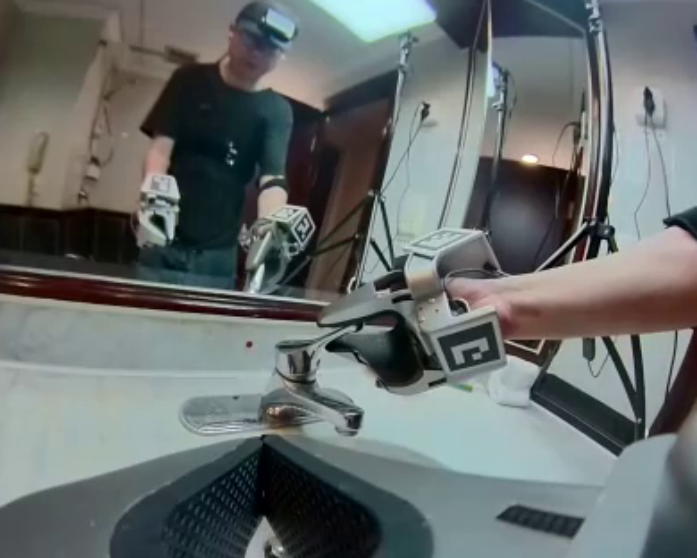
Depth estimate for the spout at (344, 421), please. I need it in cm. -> about 24.6 cm
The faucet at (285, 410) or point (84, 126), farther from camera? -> point (84, 126)
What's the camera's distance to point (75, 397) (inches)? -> about 7.2 in
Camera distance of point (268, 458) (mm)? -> about 86 mm
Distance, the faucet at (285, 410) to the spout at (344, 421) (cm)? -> about 11.3 cm
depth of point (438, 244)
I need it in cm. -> about 28.2 cm
